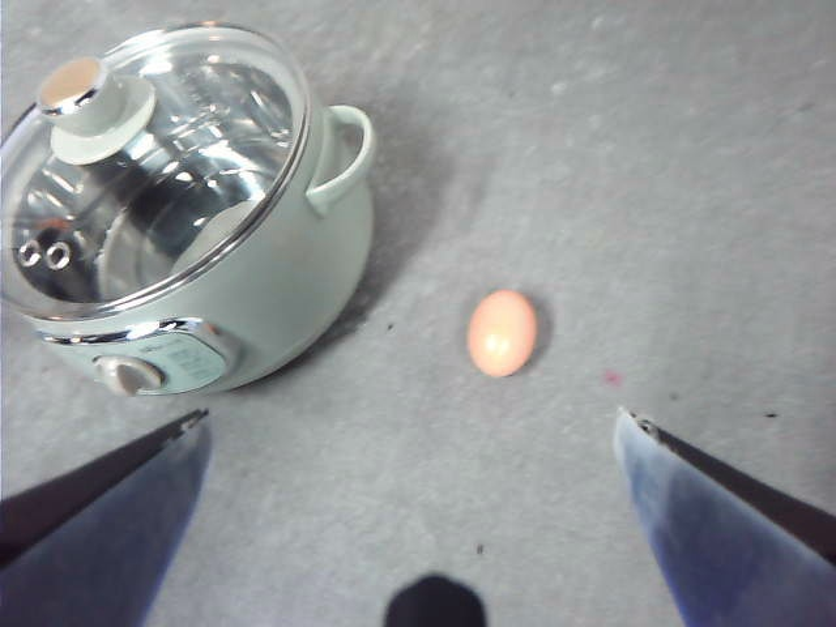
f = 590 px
> Sliding the lid straight sideways out of the frame, which way is the longer trip, right or left?
Right
> Looking at this photo, which side of the lid holds the egg at (503, 320), left or right?
Right
> If y counts upward from the bottom of the image, does min(y of the egg at (503, 320), y of the lid) equal the y of the egg at (503, 320)?
Yes
> In image coordinates where y increases downward, which object has the smaller y value: the lid or the egg at (503, 320)?
The lid
